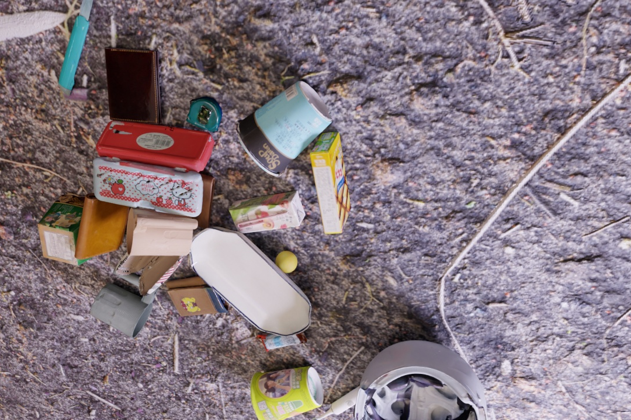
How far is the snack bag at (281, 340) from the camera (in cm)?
107.6
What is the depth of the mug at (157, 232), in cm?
93.4
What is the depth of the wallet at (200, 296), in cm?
108.5
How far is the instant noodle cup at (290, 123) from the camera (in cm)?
81.7
